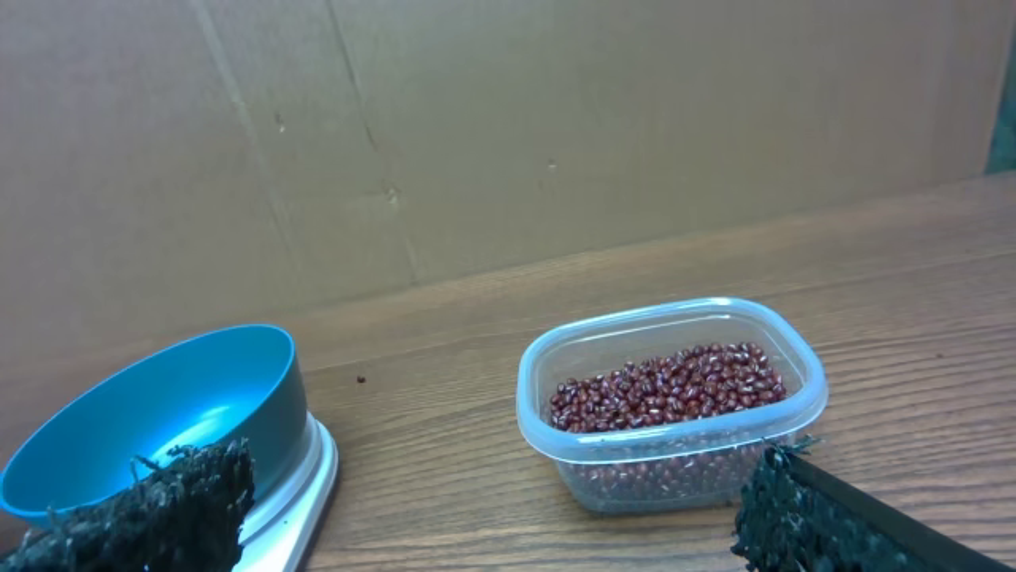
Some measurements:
### Is the width of the bowl at pixel (661, 467) greater than 34 centimeters?
No.

### The bowl at pixel (661, 467) stays put; if you carried the scale at pixel (283, 517) there, would you move it right or left across the image?
Right.

